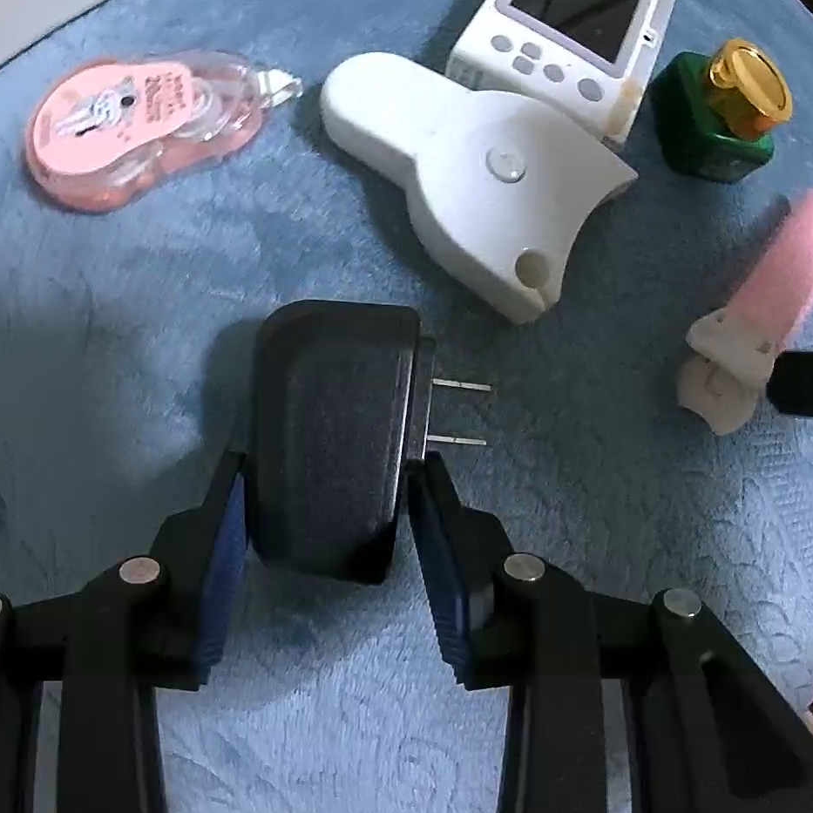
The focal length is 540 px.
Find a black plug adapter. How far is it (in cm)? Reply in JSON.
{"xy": [331, 429], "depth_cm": 9.7}
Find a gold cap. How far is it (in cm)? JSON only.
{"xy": [750, 87], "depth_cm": 10.3}
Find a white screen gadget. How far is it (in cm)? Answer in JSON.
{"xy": [571, 10], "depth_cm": 12.8}
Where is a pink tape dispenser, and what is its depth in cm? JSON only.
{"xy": [135, 132], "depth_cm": 12.6}
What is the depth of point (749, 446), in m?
0.13
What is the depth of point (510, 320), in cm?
12.8
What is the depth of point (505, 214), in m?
0.12
